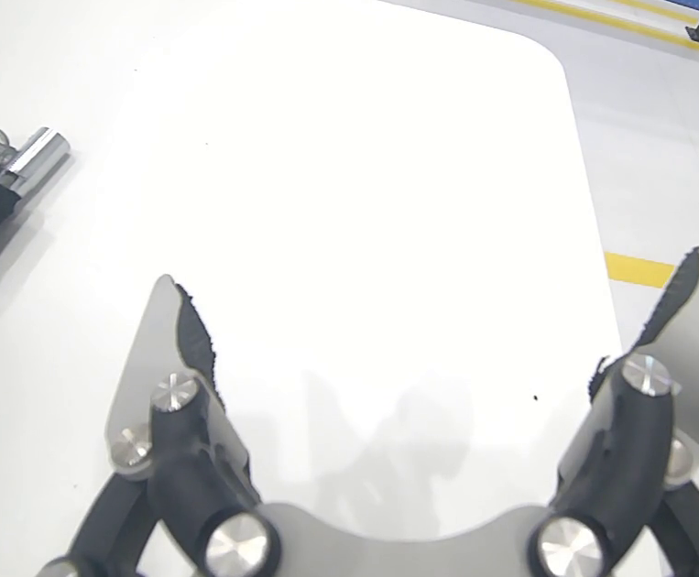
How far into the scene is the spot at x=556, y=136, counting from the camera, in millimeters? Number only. 328
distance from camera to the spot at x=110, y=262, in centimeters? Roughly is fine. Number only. 25
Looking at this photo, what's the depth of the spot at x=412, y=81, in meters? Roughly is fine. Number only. 0.34
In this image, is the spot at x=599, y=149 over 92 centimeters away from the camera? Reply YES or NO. YES.
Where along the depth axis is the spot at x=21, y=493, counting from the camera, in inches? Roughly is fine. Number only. 8
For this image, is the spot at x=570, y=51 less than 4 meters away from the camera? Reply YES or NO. YES.
